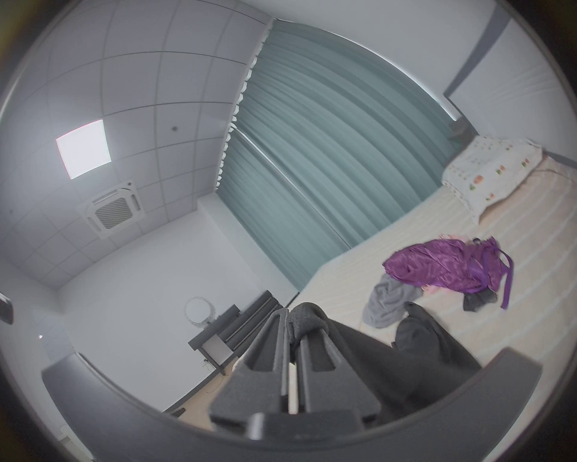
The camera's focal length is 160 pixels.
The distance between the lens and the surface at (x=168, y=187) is 2.18 m.
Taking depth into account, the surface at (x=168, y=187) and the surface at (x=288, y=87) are 2.35 m apart.
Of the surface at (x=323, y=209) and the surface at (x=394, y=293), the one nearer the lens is the surface at (x=394, y=293).
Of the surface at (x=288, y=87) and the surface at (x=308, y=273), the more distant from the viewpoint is the surface at (x=308, y=273).
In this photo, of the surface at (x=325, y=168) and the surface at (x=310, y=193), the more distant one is the surface at (x=310, y=193).
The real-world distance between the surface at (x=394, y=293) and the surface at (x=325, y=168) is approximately 1.49 m.
